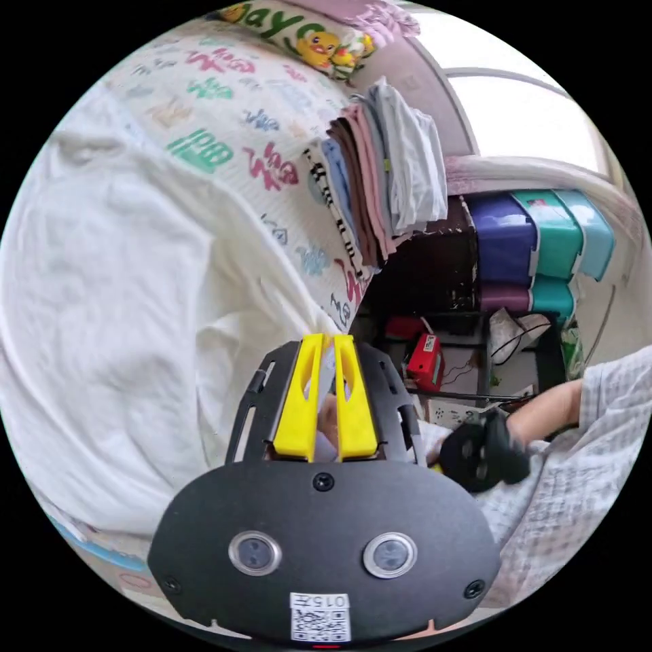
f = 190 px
* **point [228, 320] depth value:** 233 mm
* **estimated depth of point [467, 318]:** 1047 mm
* **point [295, 429] depth from viewpoint:** 67 mm
* **shallower of point [445, 303] and point [439, 199]:** point [439, 199]
* **point [413, 179] depth value:** 321 mm
* **point [401, 212] to point [445, 303] straight line:** 910 mm
